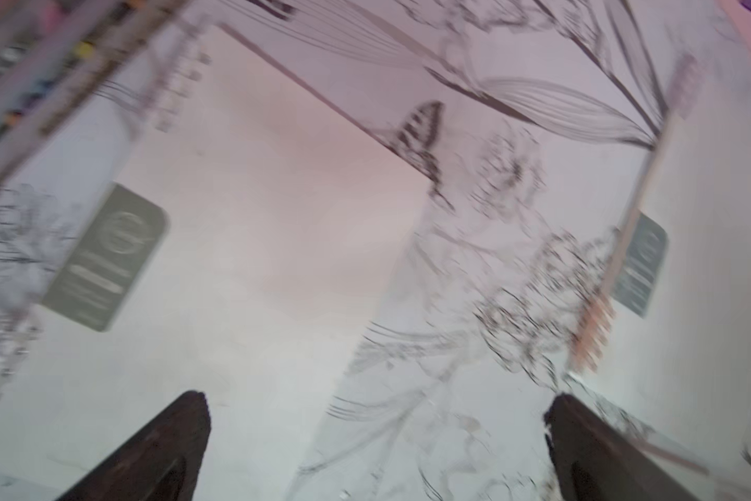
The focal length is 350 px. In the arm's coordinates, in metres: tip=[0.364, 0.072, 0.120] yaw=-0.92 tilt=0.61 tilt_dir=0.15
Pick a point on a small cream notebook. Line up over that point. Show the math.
Small cream notebook: at (290, 202)
Where the gripper would land: (320, 321)
Gap right in the picture ≈ -0.016 m
Gap up in the picture ≈ 0.063 m
Picture right, in the arm's axes = (cos(yaw), sin(yaw)) = (cos(-0.92), sin(-0.92)) = (0.606, -0.796)
Picture up, in the arm's axes = (-sin(yaw), cos(yaw)) = (0.796, 0.606)
Move = gap right × picture right + gap up × picture up = -0.016 × (0.606, -0.796) + 0.063 × (0.796, 0.606) = (0.040, 0.051) m
Goal = tip + move = (0.364, 0.072) + (0.040, 0.051) = (0.404, 0.123) m
Distance to move = √(0.040² + 0.051²) = 0.065 m
Lined up before the move (within 0.02 m)? 0.065 ≥ 0.02, so no
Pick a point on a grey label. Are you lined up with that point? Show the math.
Grey label: at (96, 278)
Where the gripper would land: (320, 321)
Gap right in the picture ≈ -0.105 m
Gap up in the picture ≈ 0.027 m
Picture right, in the arm's axes = (cos(yaw), sin(yaw)) = (cos(-0.92), sin(-0.92)) = (0.606, -0.796)
Picture up, in the arm's axes = (-sin(yaw), cos(yaw)) = (0.796, 0.606)
Move = gap right × picture right + gap up × picture up = -0.105 × (0.606, -0.796) + 0.027 × (0.796, 0.606) = (-0.042, 0.100) m
Goal = tip + move = (0.364, 0.072) + (-0.042, 0.100) = (0.322, 0.172) m
Distance to move = √((-0.042)² + 0.100²) = 0.108 m
Lined up (within 0.02 m)? 0.108 ≥ 0.02, so no
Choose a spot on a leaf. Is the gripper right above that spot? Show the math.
Leaf: at (569, 112)
Where the gripper would land: (320, 321)
Gap right in the picture ≈ 0.180 m
Gap up in the picture ≈ 0.128 m
Picture right, in the arm's axes = (cos(yaw), sin(yaw)) = (cos(-0.92), sin(-0.92)) = (0.606, -0.796)
Picture up, in the arm's axes = (-sin(yaw), cos(yaw)) = (0.796, 0.606)
Move = gap right × picture right + gap up × picture up = 0.180 × (0.606, -0.796) + 0.128 × (0.796, 0.606) = (0.211, -0.066) m
Goal = tip + move = (0.364, 0.072) + (0.211, -0.066) = (0.575, 0.006) m
Distance to move = √(0.211² + (-0.066)²) = 0.221 m
Lined up (within 0.02 m)? 0.221 ≥ 0.02, so no
